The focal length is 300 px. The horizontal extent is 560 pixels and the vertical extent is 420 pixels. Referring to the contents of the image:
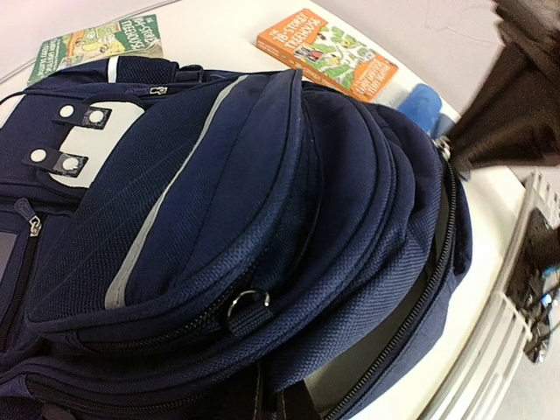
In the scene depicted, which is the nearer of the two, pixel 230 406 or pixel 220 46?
pixel 230 406

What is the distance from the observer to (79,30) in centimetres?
39.8

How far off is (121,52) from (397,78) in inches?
17.26

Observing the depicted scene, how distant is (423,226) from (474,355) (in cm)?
28.9

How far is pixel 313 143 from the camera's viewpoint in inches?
4.73

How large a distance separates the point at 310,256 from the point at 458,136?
0.121 m

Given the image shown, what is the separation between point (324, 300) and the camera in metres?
0.078

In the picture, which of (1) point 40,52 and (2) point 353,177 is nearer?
(2) point 353,177

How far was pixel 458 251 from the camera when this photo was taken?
0.429 feet

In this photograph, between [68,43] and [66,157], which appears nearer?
[66,157]

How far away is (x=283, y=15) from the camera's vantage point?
0.483 meters

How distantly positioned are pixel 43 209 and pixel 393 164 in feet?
0.866

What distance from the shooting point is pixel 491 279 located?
0.317 metres

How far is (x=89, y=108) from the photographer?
0.259m

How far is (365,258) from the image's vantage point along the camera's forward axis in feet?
0.279

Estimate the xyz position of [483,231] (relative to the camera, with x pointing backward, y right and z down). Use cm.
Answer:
(-34.8, 29.9, 3.8)

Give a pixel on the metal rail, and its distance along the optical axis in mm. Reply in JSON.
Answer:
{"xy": [507, 306], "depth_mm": 289}

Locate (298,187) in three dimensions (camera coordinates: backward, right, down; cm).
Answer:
(-10.4, 0.9, -0.6)
